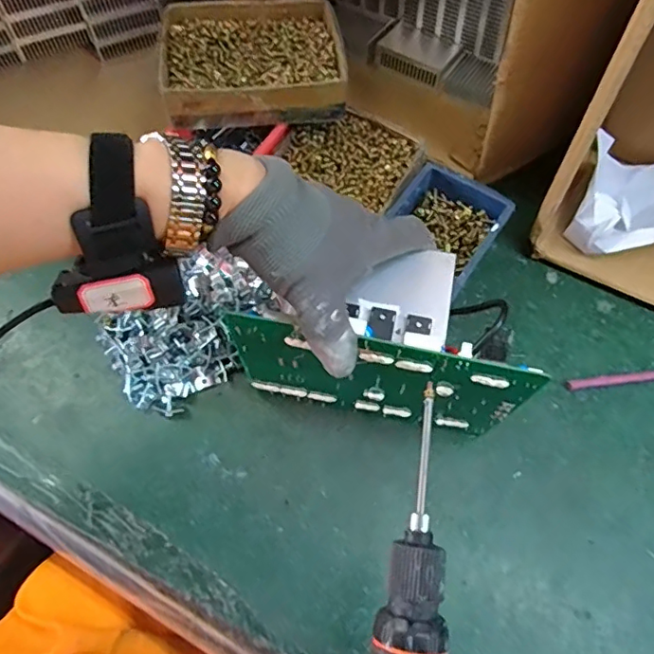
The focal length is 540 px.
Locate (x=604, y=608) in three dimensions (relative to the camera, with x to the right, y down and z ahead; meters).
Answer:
(0.199, 0.202, 0.392)

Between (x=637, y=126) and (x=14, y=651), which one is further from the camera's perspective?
(x=637, y=126)

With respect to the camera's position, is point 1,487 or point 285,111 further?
point 285,111

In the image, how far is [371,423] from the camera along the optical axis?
0.443 metres

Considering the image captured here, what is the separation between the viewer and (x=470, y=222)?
516 millimetres

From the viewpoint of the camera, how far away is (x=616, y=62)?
37.1 centimetres

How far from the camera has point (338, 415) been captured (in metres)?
0.450

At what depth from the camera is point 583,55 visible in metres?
0.428

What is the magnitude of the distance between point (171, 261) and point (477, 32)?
47.3 centimetres

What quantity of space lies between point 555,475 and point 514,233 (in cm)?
23.9

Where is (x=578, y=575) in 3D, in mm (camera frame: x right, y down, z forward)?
(185, 182, 401)

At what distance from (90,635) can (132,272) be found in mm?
352

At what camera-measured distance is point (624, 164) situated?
557mm

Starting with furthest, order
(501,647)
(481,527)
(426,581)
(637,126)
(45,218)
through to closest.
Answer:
(637,126)
(481,527)
(501,647)
(426,581)
(45,218)

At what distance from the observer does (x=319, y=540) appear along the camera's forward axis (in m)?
0.412

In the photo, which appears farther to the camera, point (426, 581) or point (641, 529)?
point (641, 529)

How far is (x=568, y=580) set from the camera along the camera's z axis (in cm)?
40.0

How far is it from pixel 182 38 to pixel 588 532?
1.892ft

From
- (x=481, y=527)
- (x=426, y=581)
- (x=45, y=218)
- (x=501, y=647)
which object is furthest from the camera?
(x=481, y=527)

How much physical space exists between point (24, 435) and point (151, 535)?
5.44 inches

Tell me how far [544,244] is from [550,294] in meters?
0.048

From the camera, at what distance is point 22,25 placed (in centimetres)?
63.4

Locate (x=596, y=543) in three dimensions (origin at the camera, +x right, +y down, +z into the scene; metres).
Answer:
(0.203, 0.162, 0.410)
